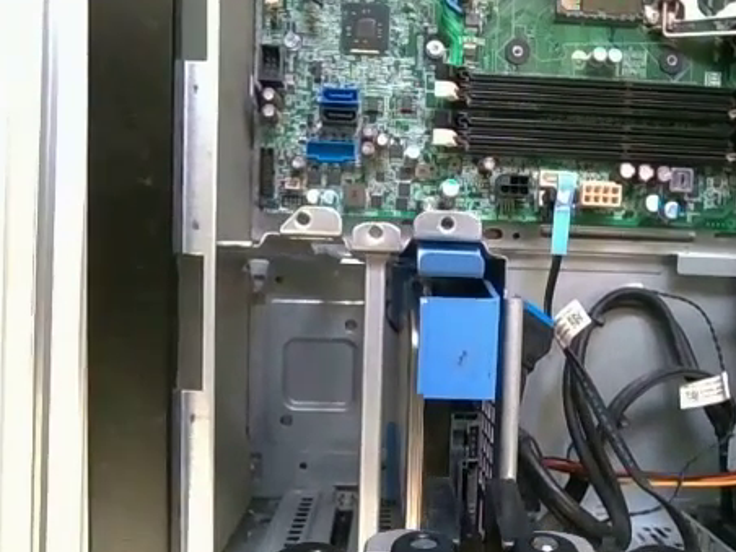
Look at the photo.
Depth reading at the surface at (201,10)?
15.6 cm
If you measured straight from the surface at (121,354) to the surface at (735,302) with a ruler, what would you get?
29.3 cm
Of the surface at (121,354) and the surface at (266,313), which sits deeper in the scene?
the surface at (266,313)
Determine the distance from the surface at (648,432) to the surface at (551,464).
6.0 cm
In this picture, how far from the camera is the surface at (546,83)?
30.0 cm
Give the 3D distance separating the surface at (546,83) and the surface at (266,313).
17.2 cm
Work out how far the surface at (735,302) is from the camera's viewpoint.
31.3 cm
